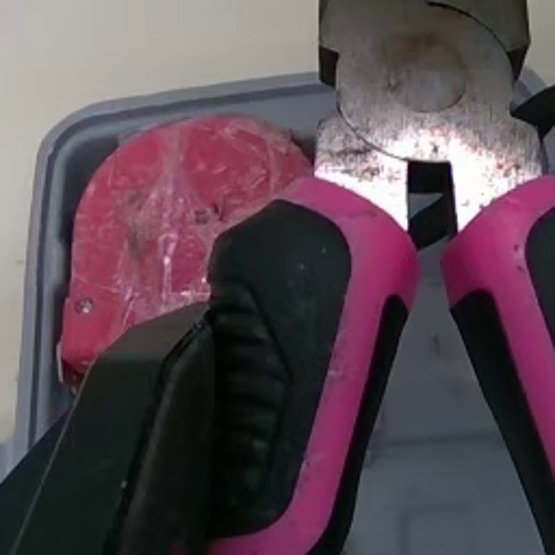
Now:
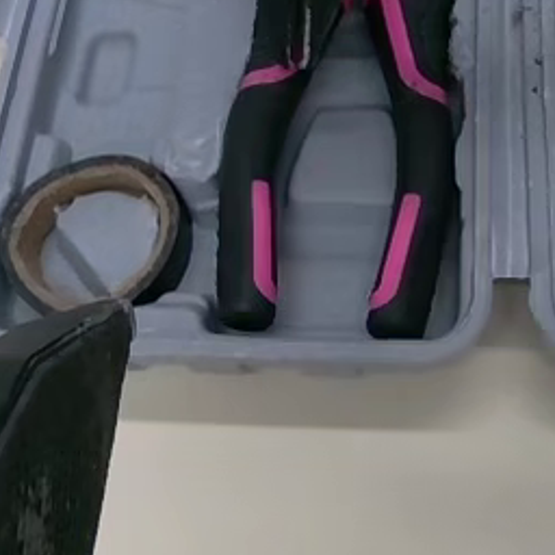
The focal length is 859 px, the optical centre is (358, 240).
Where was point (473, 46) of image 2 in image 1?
out of view
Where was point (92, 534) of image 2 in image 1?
on the gripper
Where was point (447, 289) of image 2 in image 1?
out of view
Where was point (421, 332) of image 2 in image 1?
out of view
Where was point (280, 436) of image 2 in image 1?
out of view
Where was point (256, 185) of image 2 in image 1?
out of view
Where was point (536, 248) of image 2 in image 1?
out of view
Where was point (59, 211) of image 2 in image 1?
out of view
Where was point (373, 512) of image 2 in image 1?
out of view
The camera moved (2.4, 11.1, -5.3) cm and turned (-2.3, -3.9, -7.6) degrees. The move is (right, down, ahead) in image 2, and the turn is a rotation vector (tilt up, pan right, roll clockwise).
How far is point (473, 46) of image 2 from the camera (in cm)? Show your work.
Match in image 1: out of view, so can't triangulate
Depth by eye ≈ 20.3 cm
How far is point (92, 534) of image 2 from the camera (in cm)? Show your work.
Match in image 1: it moves with the camera, so can't triangulate
Depth by eye ≈ 8.5 cm
